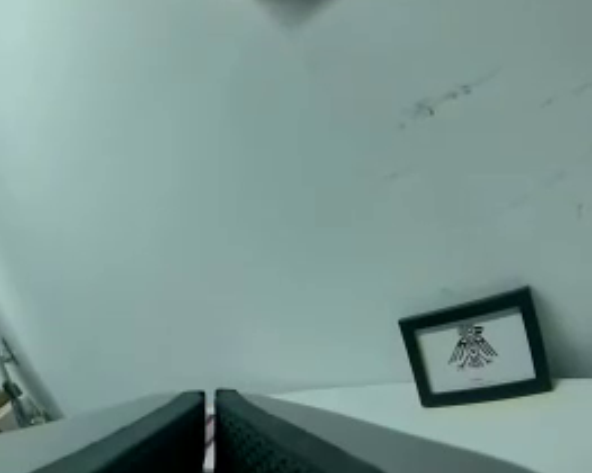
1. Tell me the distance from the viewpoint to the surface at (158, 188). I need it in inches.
Its depth is about 22.0 in.
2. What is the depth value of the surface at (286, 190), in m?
The surface at (286, 190) sits about 0.444 m away.
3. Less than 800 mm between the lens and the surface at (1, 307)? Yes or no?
no
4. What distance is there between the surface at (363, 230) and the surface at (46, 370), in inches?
The distance is about 95.0 in.
